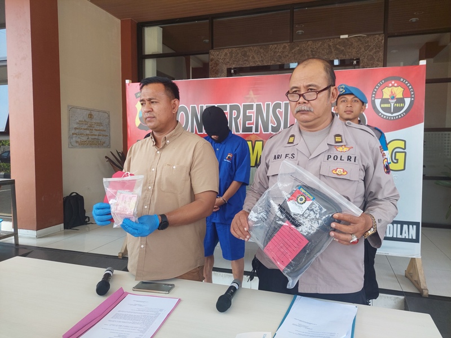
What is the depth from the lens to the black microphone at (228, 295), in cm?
121.4
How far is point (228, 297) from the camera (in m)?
1.186
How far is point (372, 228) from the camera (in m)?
1.051
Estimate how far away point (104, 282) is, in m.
1.307
